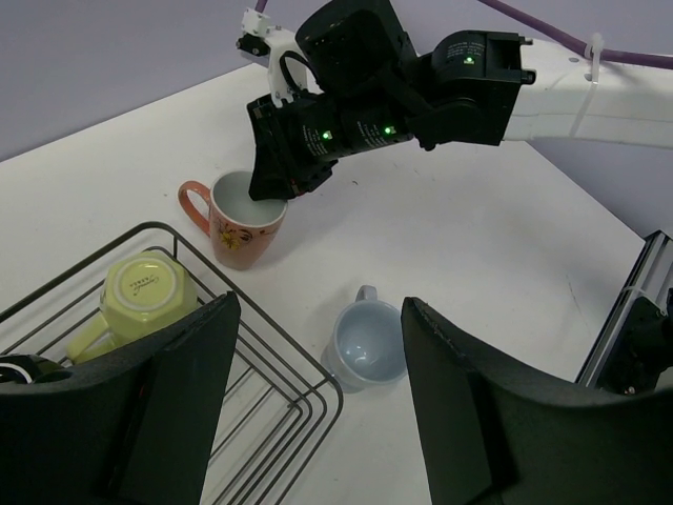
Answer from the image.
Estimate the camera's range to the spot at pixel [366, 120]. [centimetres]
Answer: 34.0 centimetres, roughly.
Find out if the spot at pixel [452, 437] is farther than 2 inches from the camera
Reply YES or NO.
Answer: YES.
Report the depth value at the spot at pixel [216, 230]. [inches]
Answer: 17.5 inches from the camera.
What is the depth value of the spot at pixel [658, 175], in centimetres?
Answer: Roughly 72.0 centimetres from the viewpoint.
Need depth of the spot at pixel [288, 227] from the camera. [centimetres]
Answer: Its depth is about 55.5 centimetres.
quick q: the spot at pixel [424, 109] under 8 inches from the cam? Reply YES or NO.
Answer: NO.
